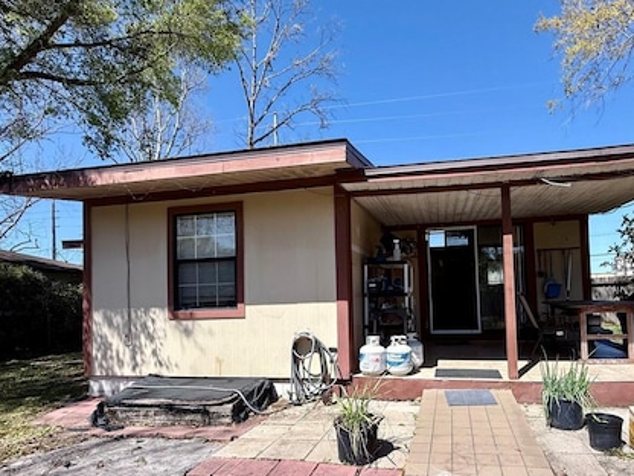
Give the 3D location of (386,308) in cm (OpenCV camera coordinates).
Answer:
(99, 101, 616)

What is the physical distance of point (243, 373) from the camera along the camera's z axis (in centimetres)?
539

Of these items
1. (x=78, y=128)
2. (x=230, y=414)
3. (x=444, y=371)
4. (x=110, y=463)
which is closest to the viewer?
(x=110, y=463)

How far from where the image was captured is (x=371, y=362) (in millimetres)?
5045

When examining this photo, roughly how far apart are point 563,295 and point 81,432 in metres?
7.14

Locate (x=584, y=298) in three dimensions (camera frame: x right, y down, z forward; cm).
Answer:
(459, 103, 720)

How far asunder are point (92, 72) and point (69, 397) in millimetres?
5329

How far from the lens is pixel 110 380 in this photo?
595 cm

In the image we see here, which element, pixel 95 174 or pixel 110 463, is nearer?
pixel 110 463

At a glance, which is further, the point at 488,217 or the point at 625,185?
the point at 488,217

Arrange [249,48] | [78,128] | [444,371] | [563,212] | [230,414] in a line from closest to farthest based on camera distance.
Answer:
[230,414]
[444,371]
[563,212]
[78,128]
[249,48]

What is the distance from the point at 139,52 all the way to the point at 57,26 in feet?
4.23

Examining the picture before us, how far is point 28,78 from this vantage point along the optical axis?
26.1 feet

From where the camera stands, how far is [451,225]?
25.9 feet

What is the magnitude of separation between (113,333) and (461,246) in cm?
562

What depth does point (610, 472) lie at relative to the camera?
2.67 m

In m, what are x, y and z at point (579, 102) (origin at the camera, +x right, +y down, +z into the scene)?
(4.36, -2.20, 7.29)

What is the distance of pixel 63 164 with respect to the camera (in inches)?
869

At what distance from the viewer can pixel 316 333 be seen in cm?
520

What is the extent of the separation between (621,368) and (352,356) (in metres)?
3.07

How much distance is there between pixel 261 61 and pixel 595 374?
15.7 m

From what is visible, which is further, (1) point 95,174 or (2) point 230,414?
(1) point 95,174

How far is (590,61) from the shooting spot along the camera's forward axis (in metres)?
6.94
